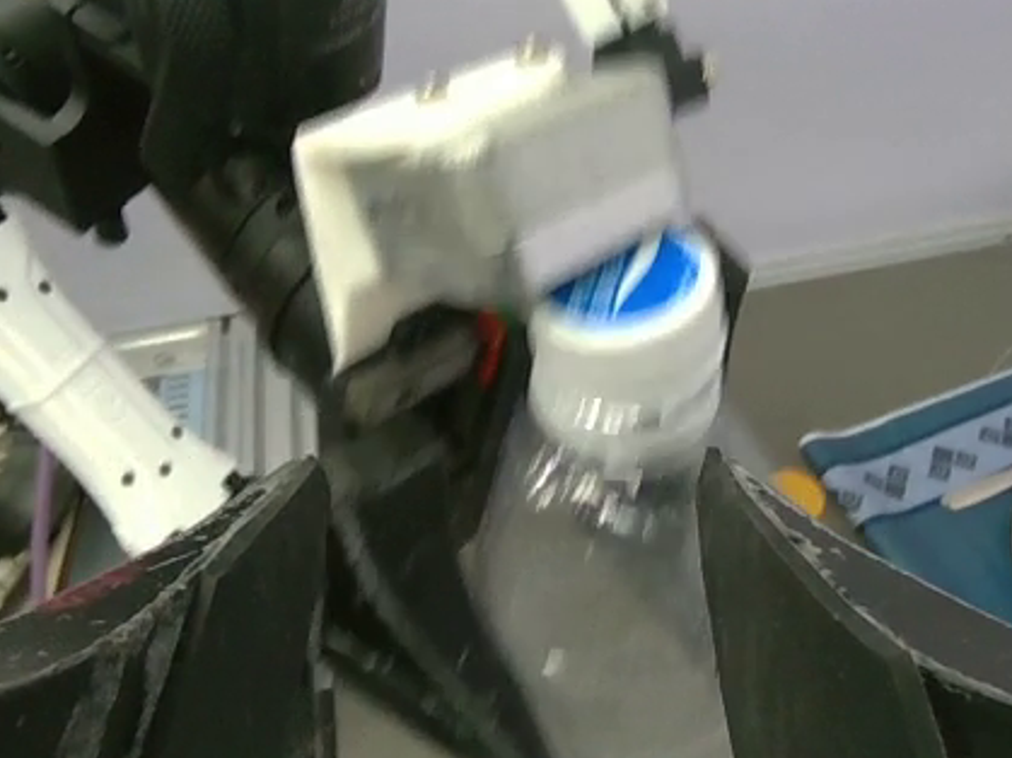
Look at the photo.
Taking image rows numbered from the bottom, is the row of the white cap at (x=629, y=334) minus the row of the bottle at (x=588, y=568) negative or positive?
positive
If a waterline drawn on the image rose steadily from its bottom edge, which of the bottle at (x=588, y=568) or the white cap at (x=629, y=334) would it reach first?
the bottle
